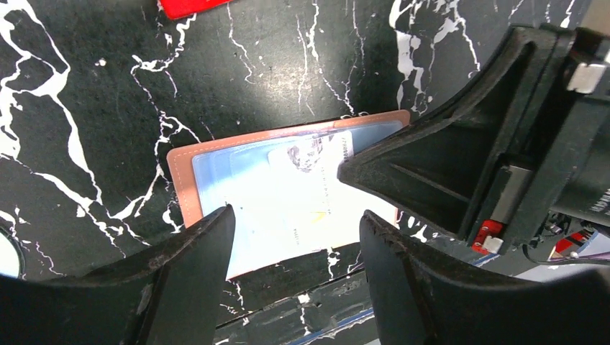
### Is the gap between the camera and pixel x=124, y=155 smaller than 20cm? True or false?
true

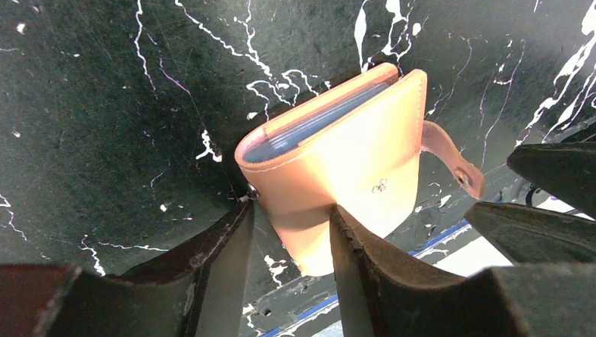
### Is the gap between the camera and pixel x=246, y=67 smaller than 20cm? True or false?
true

